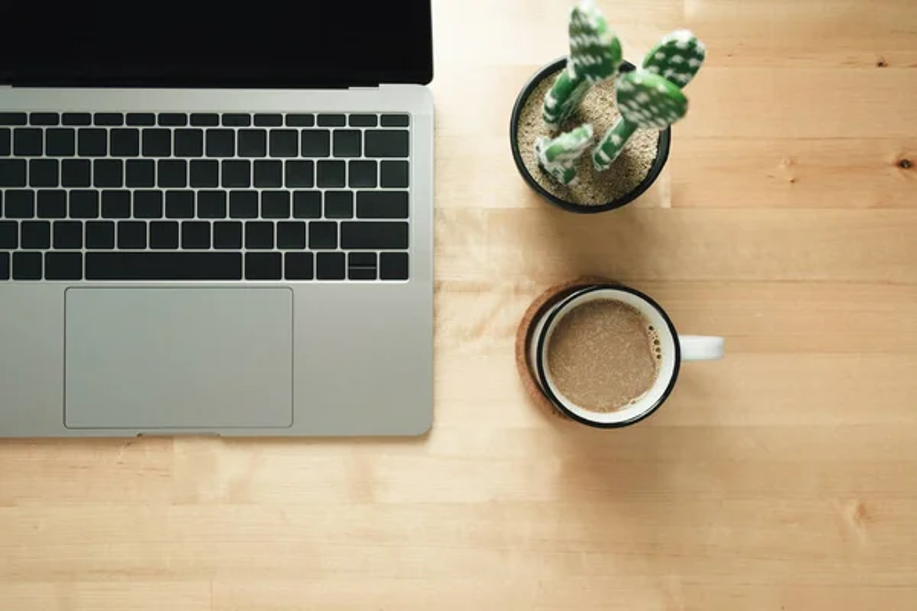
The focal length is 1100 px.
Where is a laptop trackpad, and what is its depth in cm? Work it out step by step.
Position in the image: (178, 358)
Edges: (68, 358), (291, 358)
Span in pixels = 291 − 68 = 223 px
True span ≈ 13.0 cm
Distance = focal length × true span ÷ span in pixels = 1100 × 13.0 ÷ 223 = 64.1 cm
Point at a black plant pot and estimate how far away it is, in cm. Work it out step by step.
Position in the image: (552, 196)
Edges: (512, 109), (645, 191)
Span in pixels = √((645 − 512)² + (191 − 109)²) = 156 px
True span ≈ 8.7 cm
Distance = focal length × true span ÷ span in pixels = 1100 × 8.7 ÷ 156 = 61.3 cm
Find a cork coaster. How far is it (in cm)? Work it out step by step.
Position in the image: (528, 336)
Edges: (526, 393), (561, 284)
Span in pixels = √((561 − 526)² + (393 − 284)²) = 114 px
True span ≈ 6.8 cm
Distance = focal length × true span ÷ span in pixels = 1100 × 6.8 ÷ 114 = 65.6 cm
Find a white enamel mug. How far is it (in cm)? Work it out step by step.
Position in the image: (667, 344)
Edges: (529, 355), (723, 353)
Span in pixels = √((723 − 529)² + (355 − 353)²) = 194 px
True span ≈ 10.9 cm
Distance = focal length × true span ÷ span in pixels = 1100 × 10.9 ÷ 194 = 61.8 cm
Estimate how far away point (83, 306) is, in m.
0.639
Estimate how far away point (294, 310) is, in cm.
64.0
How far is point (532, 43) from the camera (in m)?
0.668
